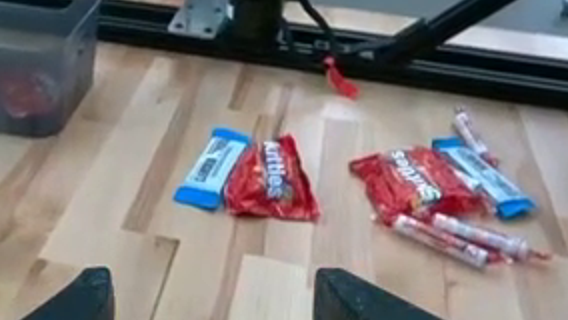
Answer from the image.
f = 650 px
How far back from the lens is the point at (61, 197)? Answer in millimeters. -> 457
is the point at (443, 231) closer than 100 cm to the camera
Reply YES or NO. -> YES
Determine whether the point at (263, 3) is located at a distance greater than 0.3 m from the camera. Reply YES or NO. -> YES
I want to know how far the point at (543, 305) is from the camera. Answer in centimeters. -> 44.7
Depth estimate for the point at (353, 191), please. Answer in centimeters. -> 52.0
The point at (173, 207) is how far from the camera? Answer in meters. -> 0.468
